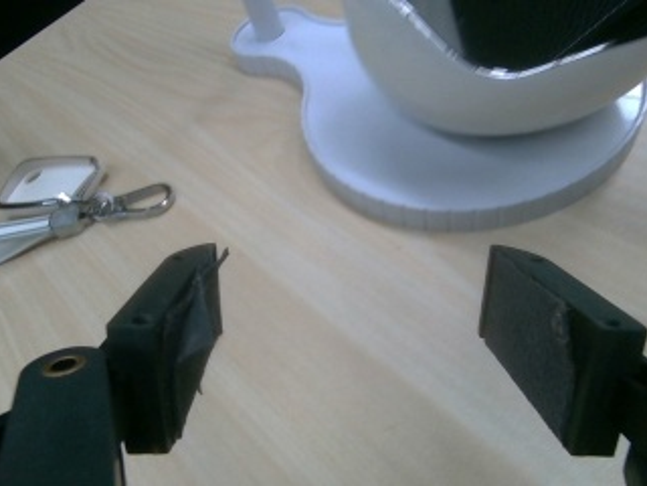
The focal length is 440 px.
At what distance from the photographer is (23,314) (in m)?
0.236

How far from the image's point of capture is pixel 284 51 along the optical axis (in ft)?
0.958

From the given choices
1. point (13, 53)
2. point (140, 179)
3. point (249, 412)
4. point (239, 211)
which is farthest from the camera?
point (13, 53)

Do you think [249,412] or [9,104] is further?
[9,104]

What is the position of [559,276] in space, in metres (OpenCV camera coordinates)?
(0.044, 0.006, 0.083)

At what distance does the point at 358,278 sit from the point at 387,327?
2.7 cm

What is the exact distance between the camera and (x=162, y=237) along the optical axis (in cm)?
24.3

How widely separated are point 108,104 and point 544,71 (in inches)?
12.11

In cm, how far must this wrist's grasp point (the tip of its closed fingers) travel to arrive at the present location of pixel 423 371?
8.1

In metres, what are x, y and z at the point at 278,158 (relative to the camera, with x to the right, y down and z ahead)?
(-0.027, -0.049, 0.256)

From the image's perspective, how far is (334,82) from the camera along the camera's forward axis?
0.855 ft

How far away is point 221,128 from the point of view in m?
0.283

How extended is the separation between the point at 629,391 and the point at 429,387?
10.6cm

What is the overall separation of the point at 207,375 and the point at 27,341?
11.0 centimetres

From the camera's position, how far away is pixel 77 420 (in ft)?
0.178

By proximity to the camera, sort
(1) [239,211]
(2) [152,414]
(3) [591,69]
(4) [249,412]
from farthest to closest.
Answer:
(1) [239,211] > (4) [249,412] > (3) [591,69] > (2) [152,414]

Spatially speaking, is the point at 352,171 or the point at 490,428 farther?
the point at 352,171

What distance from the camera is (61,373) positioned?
63mm

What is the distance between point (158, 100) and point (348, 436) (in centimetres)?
26.8

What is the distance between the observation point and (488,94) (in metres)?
0.161

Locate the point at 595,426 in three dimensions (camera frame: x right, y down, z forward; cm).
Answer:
(4.4, 3.0, 7.2)

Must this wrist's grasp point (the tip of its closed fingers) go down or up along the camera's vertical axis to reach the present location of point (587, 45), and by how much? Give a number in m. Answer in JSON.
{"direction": "up", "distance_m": 0.071}

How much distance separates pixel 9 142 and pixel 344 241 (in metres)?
0.298

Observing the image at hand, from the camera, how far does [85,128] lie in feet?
1.057

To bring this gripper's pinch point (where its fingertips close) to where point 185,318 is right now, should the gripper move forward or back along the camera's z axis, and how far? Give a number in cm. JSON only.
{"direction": "back", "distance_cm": 3.5}

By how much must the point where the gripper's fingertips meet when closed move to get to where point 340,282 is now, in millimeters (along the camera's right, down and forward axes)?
(2, 12, 90)

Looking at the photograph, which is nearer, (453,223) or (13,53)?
(453,223)
